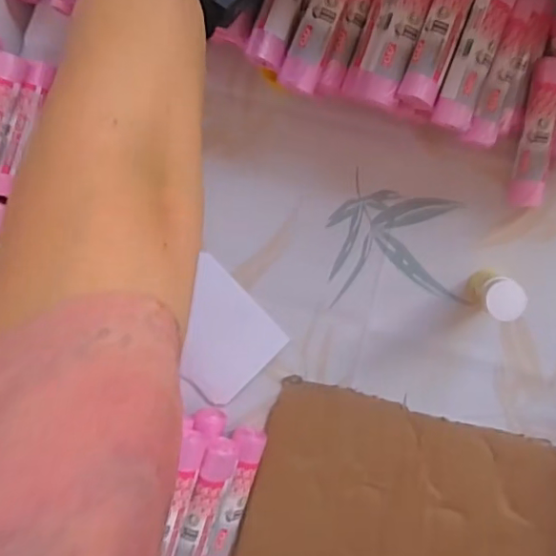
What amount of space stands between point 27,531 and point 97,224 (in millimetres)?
105

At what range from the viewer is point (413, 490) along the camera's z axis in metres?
0.485

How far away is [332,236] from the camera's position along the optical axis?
0.490 m

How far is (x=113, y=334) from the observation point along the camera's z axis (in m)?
0.215

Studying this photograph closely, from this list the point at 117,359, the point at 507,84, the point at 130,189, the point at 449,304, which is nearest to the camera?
the point at 117,359

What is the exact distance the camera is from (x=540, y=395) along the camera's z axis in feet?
1.502

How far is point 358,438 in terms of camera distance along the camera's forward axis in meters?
0.490

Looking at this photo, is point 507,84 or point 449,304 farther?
point 449,304

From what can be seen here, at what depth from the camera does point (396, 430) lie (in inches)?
19.02

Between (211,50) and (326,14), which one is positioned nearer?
(326,14)

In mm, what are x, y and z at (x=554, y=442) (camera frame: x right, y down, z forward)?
(235, 138, 455)

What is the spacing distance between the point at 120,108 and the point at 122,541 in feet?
0.539

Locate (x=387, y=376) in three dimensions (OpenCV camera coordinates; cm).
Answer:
(9.8, 8.3, 48.4)

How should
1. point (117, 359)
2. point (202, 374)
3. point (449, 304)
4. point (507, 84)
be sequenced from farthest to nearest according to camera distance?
point (202, 374)
point (449, 304)
point (507, 84)
point (117, 359)

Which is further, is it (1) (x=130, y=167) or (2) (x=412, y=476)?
(2) (x=412, y=476)

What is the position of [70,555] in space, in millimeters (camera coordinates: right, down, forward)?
(-57, 77, 185)

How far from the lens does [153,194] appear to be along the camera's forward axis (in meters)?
0.254

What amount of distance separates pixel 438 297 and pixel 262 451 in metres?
0.197

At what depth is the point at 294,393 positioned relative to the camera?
1.648 feet

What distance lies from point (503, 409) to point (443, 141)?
9.28 inches

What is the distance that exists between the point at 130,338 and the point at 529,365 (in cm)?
36.7

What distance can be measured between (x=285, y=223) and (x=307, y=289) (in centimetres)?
6.2

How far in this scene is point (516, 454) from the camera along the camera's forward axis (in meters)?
0.463
